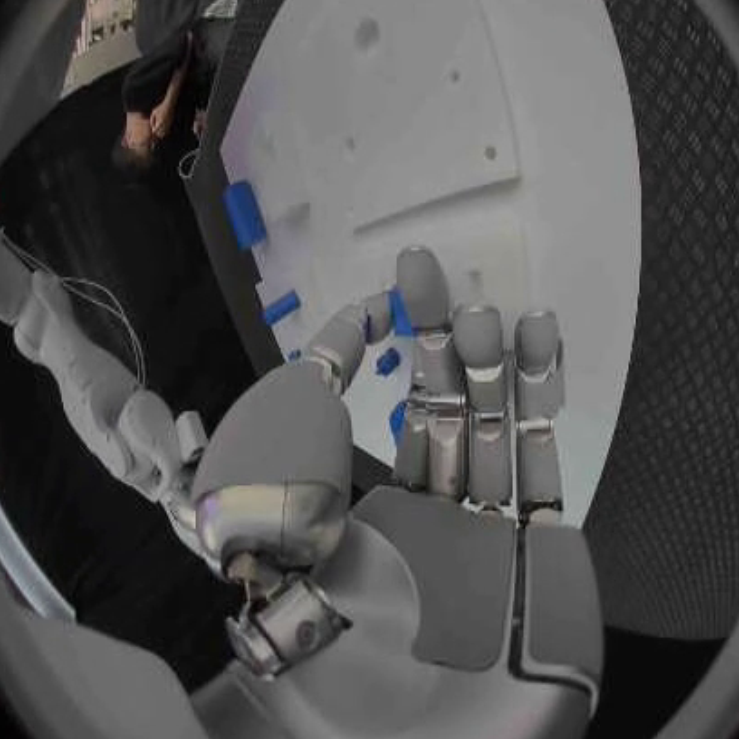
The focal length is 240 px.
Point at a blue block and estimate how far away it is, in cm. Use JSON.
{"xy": [241, 203], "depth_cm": 21.4}
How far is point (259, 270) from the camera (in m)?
0.30
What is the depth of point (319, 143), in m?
0.14
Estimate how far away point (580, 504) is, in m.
0.13
